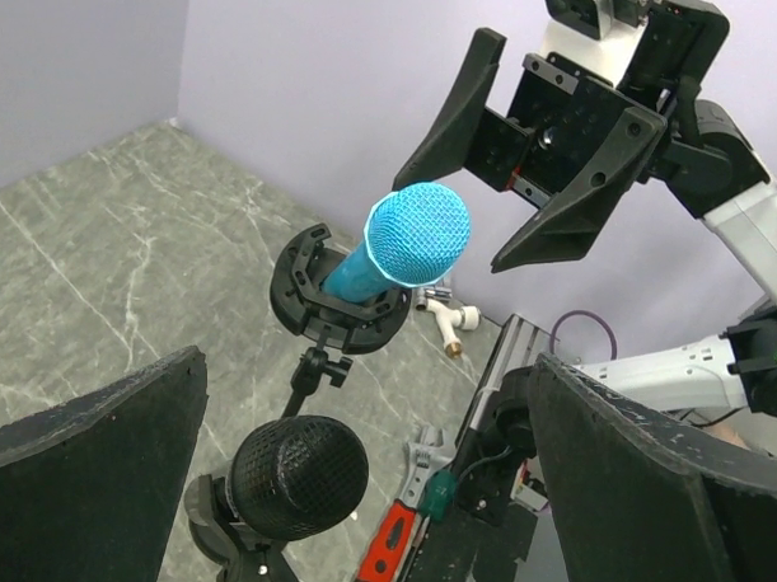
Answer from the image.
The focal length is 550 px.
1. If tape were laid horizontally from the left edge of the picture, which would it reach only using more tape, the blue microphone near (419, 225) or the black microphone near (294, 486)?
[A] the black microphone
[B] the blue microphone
B
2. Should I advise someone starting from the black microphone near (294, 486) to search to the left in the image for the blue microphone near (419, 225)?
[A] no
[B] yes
A
